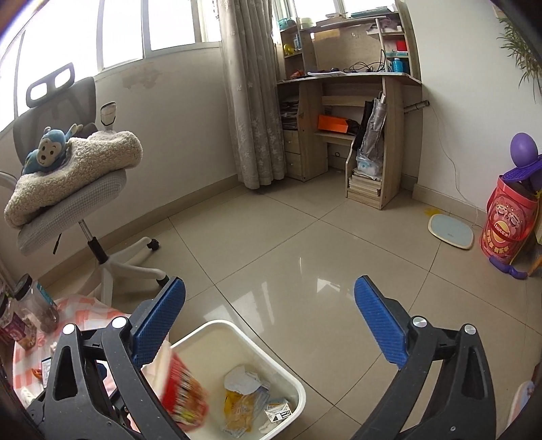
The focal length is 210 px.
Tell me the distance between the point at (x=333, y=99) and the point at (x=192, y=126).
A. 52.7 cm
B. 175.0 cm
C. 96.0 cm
C. 96.0 cm
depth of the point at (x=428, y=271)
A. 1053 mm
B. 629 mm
B. 629 mm
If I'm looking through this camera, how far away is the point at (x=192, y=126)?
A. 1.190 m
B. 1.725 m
A. 1.190 m
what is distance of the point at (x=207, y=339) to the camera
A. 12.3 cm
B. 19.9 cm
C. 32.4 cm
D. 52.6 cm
C. 32.4 cm
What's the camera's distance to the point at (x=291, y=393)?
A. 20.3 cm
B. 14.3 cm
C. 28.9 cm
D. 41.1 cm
C. 28.9 cm
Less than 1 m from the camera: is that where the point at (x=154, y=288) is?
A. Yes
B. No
A. Yes
